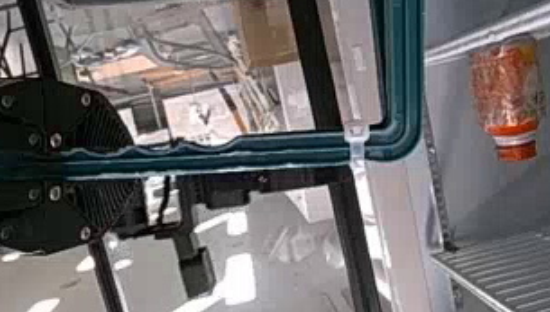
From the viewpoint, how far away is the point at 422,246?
0.59 m

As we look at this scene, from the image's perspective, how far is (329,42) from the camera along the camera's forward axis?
599 millimetres

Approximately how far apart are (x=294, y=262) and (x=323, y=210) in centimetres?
11.2

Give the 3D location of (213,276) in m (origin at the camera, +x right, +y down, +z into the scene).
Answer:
(-0.069, 0.136, 0.431)

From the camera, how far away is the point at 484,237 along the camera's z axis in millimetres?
603

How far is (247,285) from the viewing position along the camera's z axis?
2.361ft

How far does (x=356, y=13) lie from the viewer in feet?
1.89

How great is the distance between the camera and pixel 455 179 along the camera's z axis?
590 millimetres

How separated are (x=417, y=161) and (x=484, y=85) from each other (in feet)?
0.58

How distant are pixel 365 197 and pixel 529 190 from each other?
246 mm

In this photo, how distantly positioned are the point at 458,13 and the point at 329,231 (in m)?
0.39

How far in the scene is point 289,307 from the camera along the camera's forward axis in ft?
2.34

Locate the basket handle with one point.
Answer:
(235, 148)

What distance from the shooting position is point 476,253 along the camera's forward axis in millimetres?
582

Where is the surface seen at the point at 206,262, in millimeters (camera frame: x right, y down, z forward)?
(-75, 116, 420)
